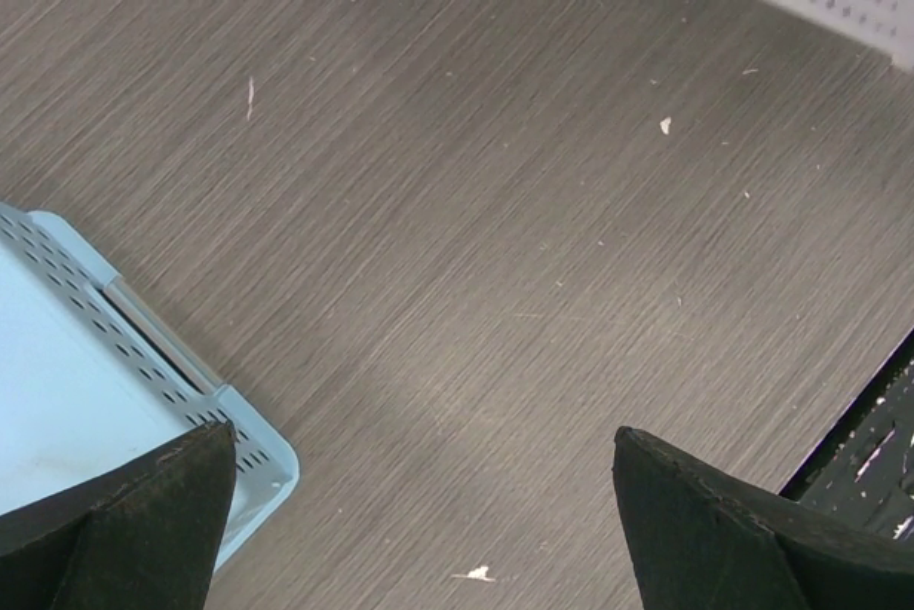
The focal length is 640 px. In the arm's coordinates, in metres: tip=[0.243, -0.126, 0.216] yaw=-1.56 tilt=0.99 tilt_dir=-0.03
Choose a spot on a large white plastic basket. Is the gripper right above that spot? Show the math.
Large white plastic basket: pixel (2, 377)
Spot straight below the gripper: (405, 437)
Gap right in the image ≈ -0.165 m
Gap up in the image ≈ 0.023 m
Image right, in the arm's axes = (cos(yaw), sin(yaw)) = (cos(-1.56), sin(-1.56)) = (0.011, -1.000)
Image up, in the arm's axes = (-sin(yaw), cos(yaw)) = (1.000, 0.011)
Move = gap right × image right + gap up × image up = -0.165 × (0.011, -1.000) + 0.023 × (1.000, 0.011) = (0.021, 0.165) m
Target = tip + move = (0.243, -0.126) + (0.021, 0.165) = (0.264, 0.039) m
Length of the move = √(0.021² + 0.165²) = 0.166 m
Lined up (within 0.02 m)? 0.166 ≥ 0.02, so no
